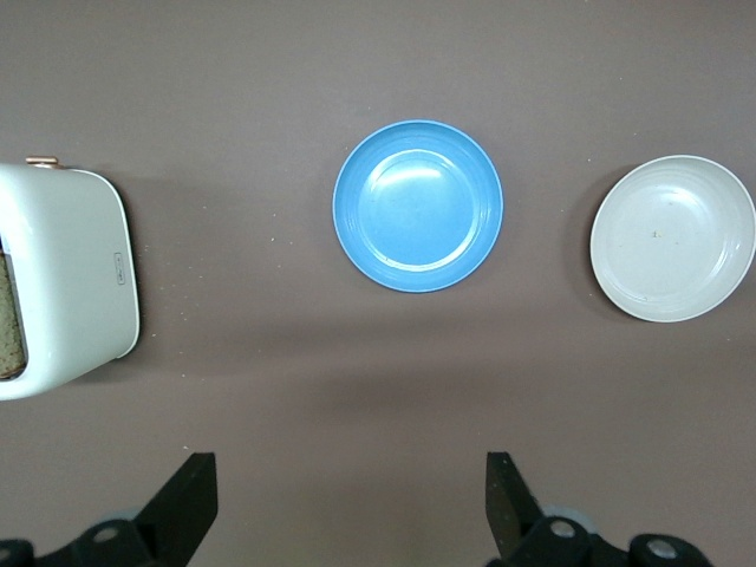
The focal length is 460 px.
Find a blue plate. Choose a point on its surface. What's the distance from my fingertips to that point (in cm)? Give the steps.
Where the fingertips would meet: at (353, 461), depth ≈ 16.4 cm
Blue plate: at (418, 197), depth ≈ 54.7 cm
Ahead = object depth - fingertip depth = 54.7 - 16.4 = 38.3 cm
Right of the fingertips ≈ 5.4 cm
Down from the fingertips ≈ -17.0 cm
Distance = √(ahead² + right² + down²) = √(38.3² + 5.4² + (-17.0)²) = 42.2 cm
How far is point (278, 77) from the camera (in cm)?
53.3
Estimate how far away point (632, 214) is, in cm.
54.4
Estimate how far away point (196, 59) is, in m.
0.530
